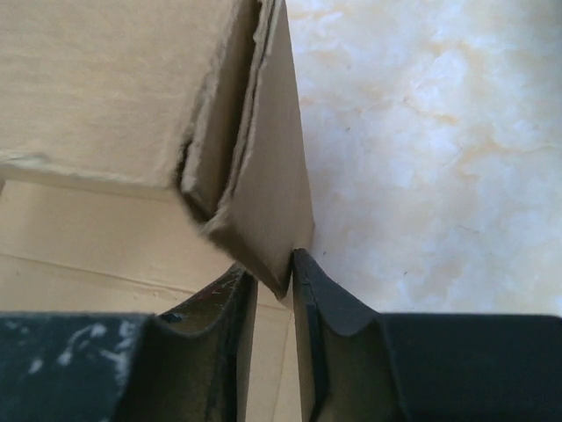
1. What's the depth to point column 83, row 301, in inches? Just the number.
9.7
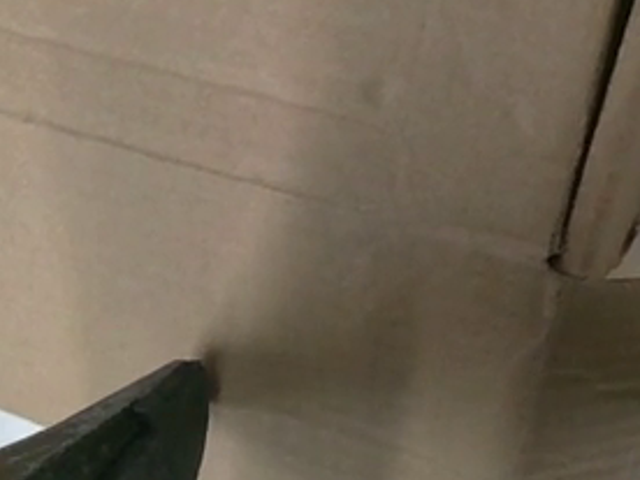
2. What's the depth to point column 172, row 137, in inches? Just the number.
5.8
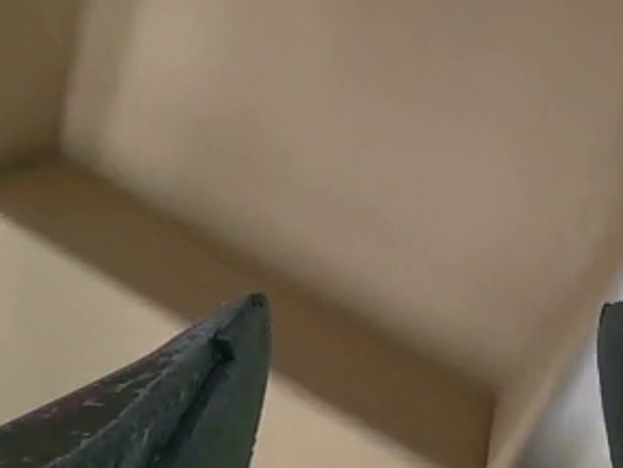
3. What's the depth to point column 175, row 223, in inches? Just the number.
15.9
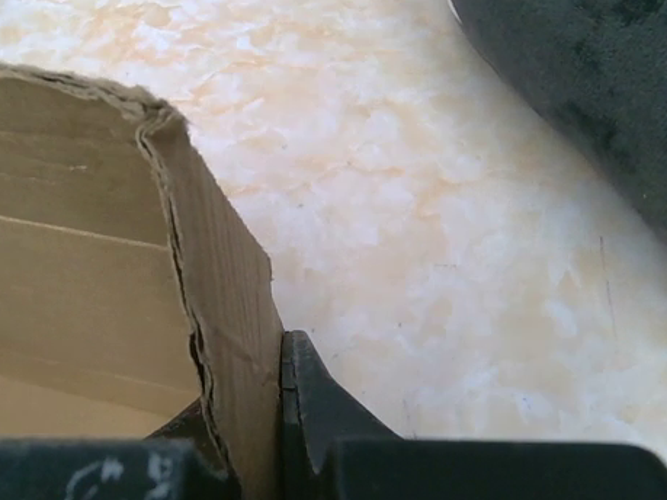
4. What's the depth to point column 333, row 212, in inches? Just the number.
15.3
